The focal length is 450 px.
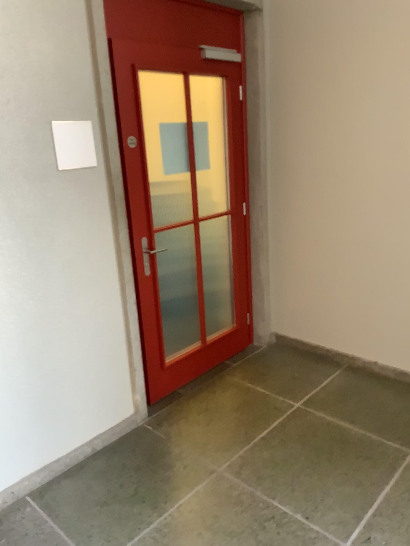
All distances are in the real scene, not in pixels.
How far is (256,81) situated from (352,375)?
2140mm

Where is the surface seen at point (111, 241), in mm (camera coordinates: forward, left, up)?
(2371, 494, 138)

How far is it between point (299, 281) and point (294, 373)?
689mm

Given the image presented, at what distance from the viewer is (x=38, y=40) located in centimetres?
192

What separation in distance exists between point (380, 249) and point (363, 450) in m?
1.23

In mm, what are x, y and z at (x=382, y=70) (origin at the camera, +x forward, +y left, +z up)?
(2592, -1035, 1143)

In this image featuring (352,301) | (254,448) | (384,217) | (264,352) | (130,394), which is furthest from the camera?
(264,352)

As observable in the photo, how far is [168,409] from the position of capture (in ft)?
9.05

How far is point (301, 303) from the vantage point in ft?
11.2

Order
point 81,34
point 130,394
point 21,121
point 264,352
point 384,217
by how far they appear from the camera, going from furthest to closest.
1. point 264,352
2. point 384,217
3. point 130,394
4. point 81,34
5. point 21,121

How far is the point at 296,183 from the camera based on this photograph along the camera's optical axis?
3189mm

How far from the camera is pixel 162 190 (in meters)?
2.69

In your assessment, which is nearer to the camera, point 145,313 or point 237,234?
point 145,313

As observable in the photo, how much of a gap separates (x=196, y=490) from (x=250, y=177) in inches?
84.2

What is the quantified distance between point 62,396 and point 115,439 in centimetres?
44

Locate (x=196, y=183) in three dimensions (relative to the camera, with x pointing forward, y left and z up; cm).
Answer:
(333, 6, 62)

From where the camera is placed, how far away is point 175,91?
2688 mm

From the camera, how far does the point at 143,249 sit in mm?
2586

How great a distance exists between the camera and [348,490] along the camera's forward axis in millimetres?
2047

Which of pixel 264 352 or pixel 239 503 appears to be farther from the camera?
pixel 264 352

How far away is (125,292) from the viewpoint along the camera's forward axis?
8.14 feet

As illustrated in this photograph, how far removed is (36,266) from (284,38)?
7.22 feet
